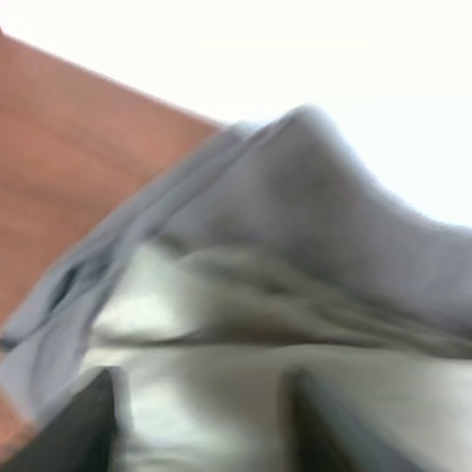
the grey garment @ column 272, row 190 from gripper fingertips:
22.3 cm
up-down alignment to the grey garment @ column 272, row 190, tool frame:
down by 3.2 cm
